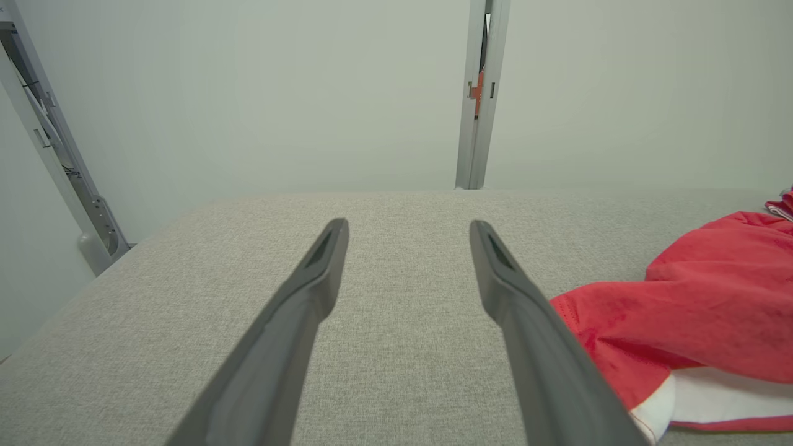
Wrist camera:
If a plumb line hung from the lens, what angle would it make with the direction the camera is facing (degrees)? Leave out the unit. 58
